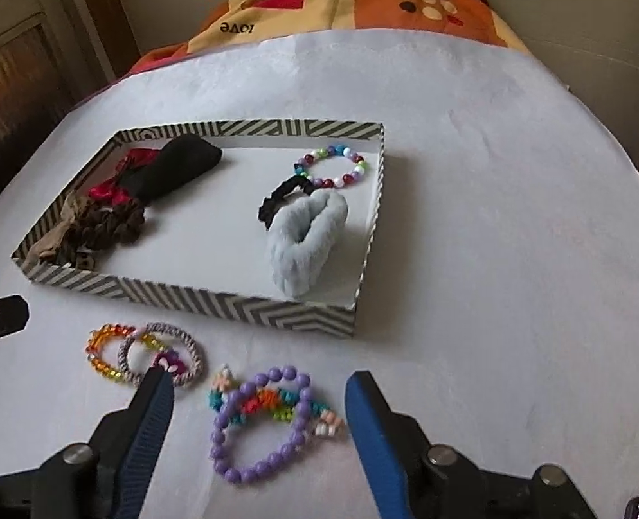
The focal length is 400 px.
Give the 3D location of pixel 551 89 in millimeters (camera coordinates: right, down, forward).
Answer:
(332, -233, 442)

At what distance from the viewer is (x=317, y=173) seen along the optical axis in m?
0.388

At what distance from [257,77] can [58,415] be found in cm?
45.8

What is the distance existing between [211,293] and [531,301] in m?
0.238

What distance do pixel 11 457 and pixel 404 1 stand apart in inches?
29.22

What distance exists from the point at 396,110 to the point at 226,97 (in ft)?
0.719

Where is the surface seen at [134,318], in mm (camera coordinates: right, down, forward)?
(-145, 47, 285)

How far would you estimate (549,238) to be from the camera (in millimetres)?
313

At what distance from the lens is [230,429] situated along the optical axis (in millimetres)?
223

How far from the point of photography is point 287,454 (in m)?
0.206

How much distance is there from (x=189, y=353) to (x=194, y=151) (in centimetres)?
22.6

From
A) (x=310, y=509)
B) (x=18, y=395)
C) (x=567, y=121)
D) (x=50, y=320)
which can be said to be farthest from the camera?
(x=567, y=121)

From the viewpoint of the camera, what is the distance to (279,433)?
0.221 metres

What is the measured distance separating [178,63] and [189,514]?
1.901 ft

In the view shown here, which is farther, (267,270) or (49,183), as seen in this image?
(49,183)

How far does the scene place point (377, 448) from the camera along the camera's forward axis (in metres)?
0.088

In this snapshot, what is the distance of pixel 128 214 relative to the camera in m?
0.341

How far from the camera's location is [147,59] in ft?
1.768

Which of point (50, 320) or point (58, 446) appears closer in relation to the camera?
point (58, 446)

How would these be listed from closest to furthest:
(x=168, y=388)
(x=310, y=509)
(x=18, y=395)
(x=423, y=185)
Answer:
(x=168, y=388) → (x=310, y=509) → (x=18, y=395) → (x=423, y=185)

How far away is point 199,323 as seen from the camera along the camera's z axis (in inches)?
10.96

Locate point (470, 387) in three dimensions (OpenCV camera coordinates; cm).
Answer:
(10.0, 8.1, 23.4)

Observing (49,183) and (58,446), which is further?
(49,183)
